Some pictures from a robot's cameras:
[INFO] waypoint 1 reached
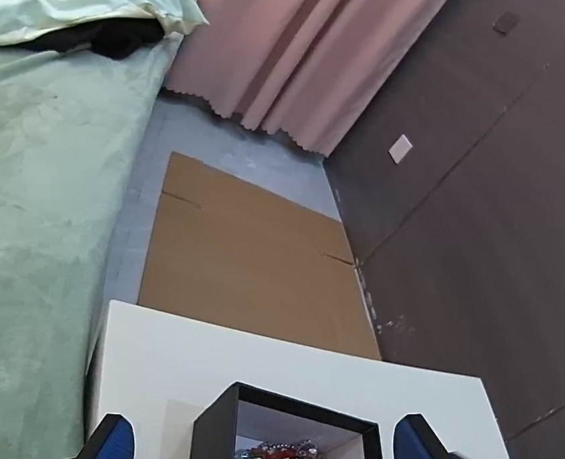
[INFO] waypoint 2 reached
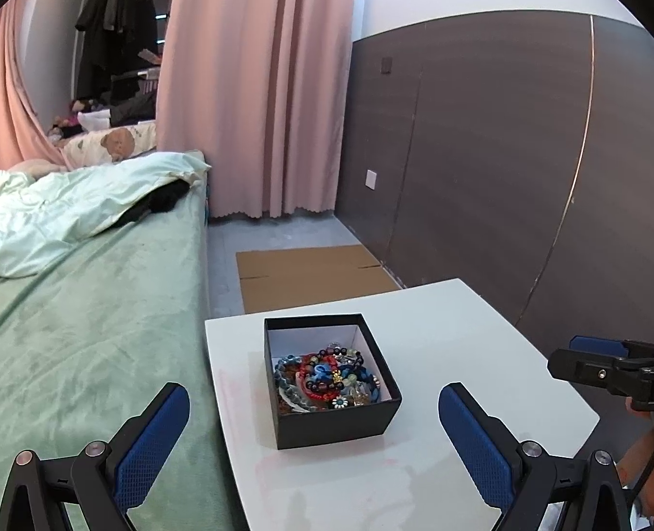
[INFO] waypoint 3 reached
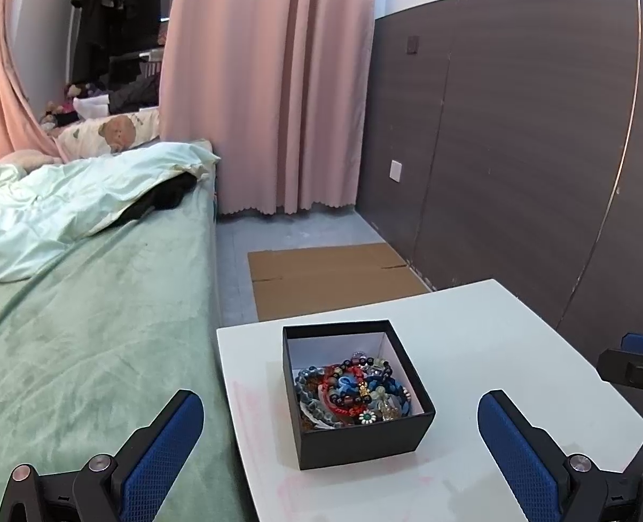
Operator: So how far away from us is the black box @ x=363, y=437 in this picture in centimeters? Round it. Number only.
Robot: 21
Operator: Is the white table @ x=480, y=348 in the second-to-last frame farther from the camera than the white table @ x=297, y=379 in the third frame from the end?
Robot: yep
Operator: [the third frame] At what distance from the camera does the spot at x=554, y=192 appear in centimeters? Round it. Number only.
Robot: 68
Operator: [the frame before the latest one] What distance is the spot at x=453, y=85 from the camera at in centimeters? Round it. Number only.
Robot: 85
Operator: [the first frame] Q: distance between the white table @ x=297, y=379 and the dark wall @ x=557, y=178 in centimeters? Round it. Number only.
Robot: 85
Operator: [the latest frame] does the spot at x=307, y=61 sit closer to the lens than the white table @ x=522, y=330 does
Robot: nope
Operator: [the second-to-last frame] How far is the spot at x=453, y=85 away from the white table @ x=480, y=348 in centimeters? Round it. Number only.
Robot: 94
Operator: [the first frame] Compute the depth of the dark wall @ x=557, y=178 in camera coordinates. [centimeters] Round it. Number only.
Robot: 81
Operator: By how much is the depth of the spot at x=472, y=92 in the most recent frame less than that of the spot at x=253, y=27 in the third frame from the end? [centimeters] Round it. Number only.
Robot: 46
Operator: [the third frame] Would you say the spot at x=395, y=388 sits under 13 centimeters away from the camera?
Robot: nope
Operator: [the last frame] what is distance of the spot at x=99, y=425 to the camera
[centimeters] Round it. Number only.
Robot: 23
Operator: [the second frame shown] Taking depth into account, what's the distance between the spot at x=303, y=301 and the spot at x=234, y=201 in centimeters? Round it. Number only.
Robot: 84
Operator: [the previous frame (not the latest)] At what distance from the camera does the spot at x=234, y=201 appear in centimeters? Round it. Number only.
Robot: 164
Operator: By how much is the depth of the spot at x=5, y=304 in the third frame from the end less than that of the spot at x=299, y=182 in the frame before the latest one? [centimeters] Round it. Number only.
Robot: 150
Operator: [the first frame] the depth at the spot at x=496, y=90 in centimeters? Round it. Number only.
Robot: 107
